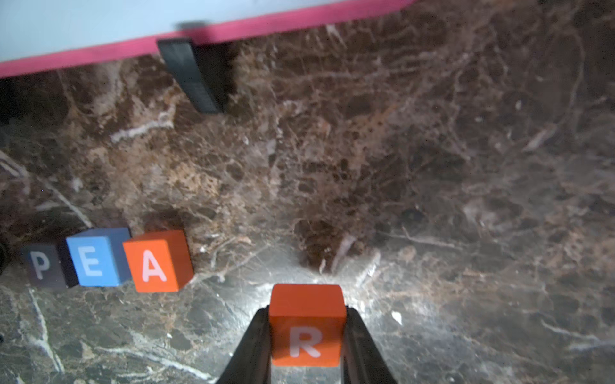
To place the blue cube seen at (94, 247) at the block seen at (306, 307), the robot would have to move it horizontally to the right in the image.
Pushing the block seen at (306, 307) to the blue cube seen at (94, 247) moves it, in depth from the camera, farther
